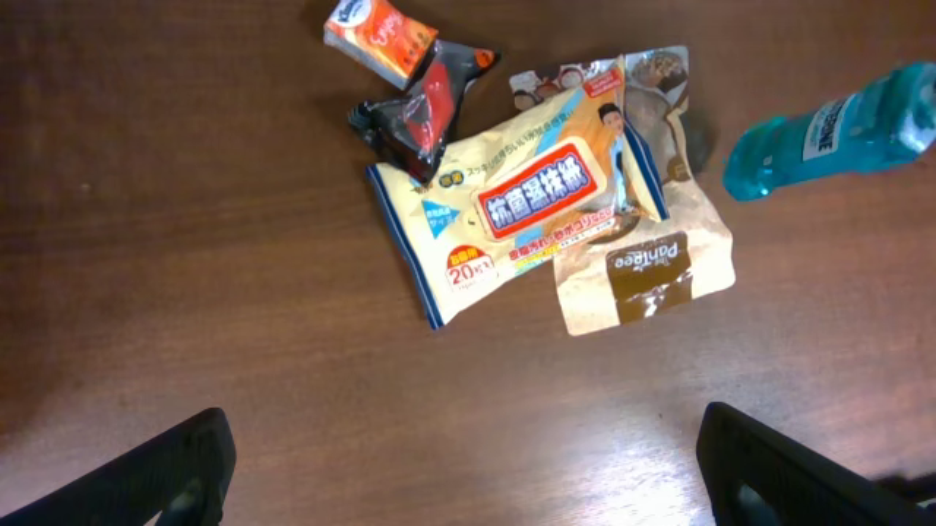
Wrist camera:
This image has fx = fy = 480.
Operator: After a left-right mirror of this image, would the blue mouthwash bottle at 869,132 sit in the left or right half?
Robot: left
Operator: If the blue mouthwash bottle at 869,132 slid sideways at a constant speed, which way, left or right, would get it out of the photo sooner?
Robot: right
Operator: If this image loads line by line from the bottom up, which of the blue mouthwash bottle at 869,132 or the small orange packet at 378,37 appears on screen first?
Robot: the blue mouthwash bottle
